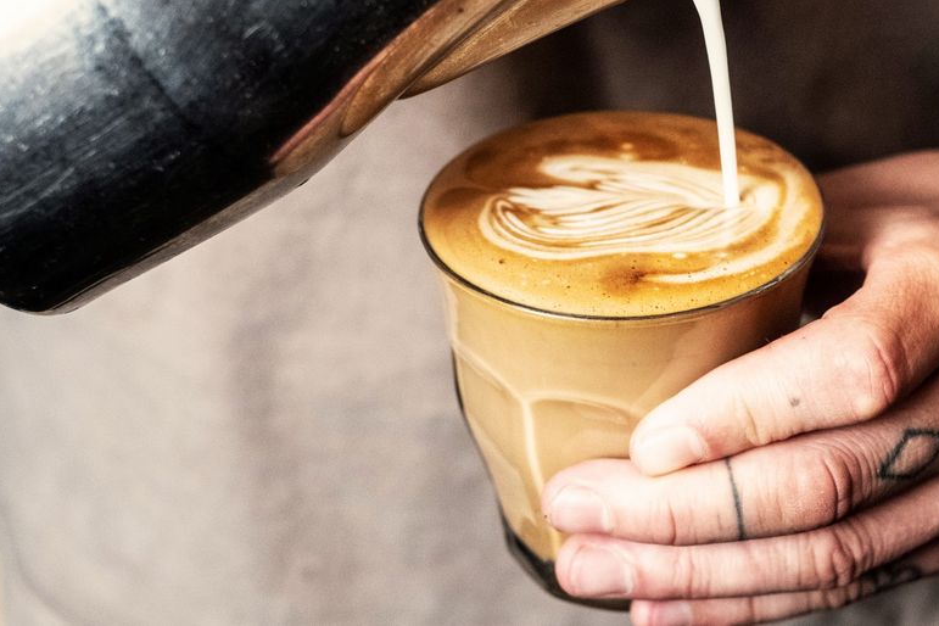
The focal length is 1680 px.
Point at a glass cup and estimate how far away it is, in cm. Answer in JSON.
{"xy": [582, 385], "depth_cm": 33.8}
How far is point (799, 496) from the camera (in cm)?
33.5
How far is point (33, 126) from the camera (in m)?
0.267
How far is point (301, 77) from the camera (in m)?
0.267
